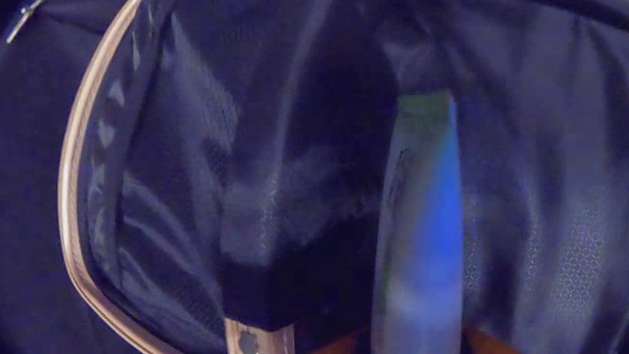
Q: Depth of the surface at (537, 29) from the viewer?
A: The camera is 14.5 cm from the surface at (537, 29).
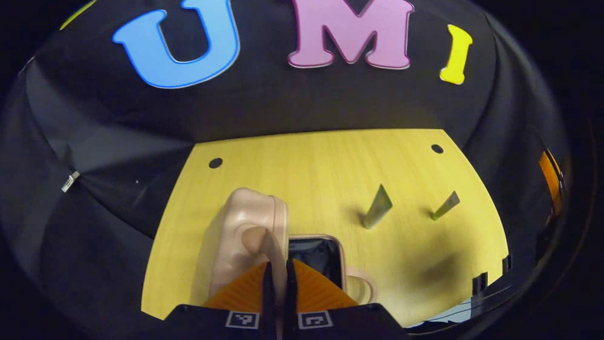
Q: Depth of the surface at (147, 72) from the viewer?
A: The camera is 31.8 cm from the surface at (147, 72).
